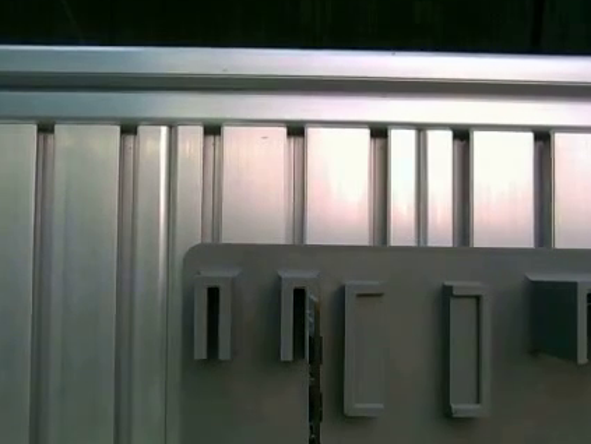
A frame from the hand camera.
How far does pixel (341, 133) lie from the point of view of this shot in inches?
10.4 in
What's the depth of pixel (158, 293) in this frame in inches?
10.0 in
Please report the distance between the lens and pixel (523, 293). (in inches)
10.1 in
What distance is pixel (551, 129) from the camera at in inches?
10.7 in
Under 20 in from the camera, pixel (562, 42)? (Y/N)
N
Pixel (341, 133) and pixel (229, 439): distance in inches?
5.9 in
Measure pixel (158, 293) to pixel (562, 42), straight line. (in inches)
44.4 in
